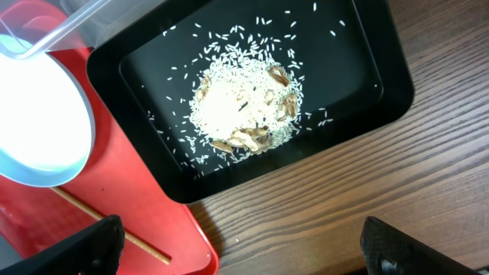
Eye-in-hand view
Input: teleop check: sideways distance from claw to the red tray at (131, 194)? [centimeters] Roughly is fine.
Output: left: 15 cm
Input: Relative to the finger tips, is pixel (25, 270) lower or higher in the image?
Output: lower
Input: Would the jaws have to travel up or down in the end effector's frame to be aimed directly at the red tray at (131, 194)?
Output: down
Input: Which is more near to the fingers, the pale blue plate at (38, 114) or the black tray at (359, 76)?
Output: the black tray
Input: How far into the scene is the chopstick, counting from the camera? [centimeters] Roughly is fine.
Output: 36 cm
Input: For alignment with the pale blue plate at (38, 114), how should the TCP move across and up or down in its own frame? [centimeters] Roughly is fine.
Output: left: 25 cm; down: 3 cm
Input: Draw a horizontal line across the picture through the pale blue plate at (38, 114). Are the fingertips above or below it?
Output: below
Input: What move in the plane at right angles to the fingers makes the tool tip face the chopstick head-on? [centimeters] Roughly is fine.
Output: left: 14 cm; down: 22 cm
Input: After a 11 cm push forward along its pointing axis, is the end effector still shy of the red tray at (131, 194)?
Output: yes
